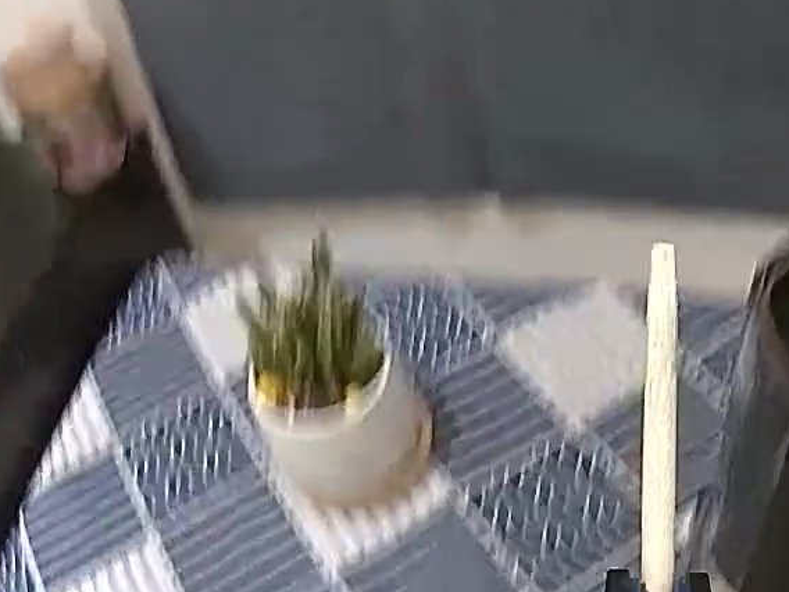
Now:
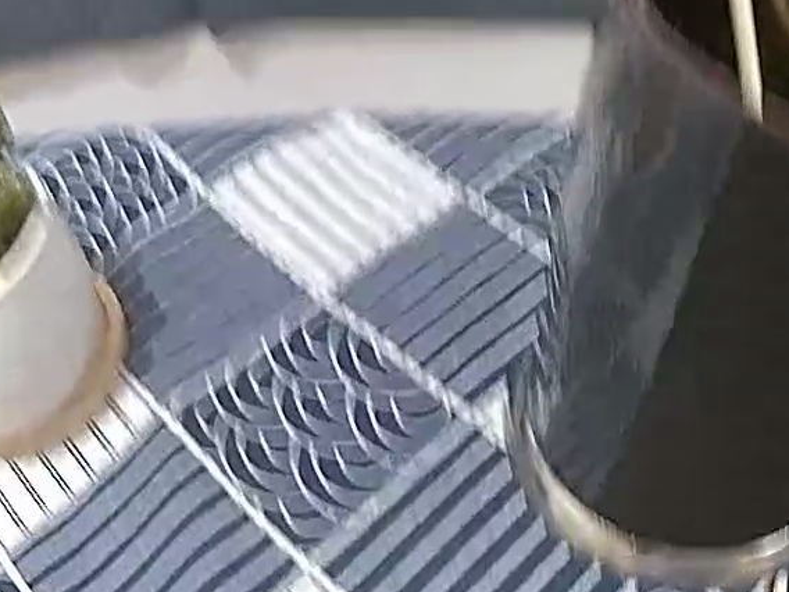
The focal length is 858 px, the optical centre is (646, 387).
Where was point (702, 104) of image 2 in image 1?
[783, 376]
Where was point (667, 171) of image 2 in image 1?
[771, 416]
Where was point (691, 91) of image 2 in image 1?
[778, 366]
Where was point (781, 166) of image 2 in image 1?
out of view
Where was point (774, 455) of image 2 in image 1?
out of view
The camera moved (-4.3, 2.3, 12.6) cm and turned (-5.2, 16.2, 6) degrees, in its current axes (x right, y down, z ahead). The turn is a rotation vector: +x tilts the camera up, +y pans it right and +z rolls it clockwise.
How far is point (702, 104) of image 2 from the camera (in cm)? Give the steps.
Match in image 1: (783, 376)
Lens distortion: too large to triangulate
Depth by eye ≈ 14.0 cm
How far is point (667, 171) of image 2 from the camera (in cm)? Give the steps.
Match in image 1: (771, 416)
Lens distortion: small
Without the rotation = (771, 416) rotated by (5.2, -16.2, -6) degrees = (525, 337)
Shift in y = 337 − 171 = 166 px
Pixels from centre = 337 − 387 = -50 px
Depth = (focal length × move down − pixels from centre × move ahead) ÷ shift = (858 × 2.3 − (-50) × 12.6) ÷ 166 = (1973.4 − (-630)) ÷ 166 = 2603.4 ÷ 166 = 15.7 cm
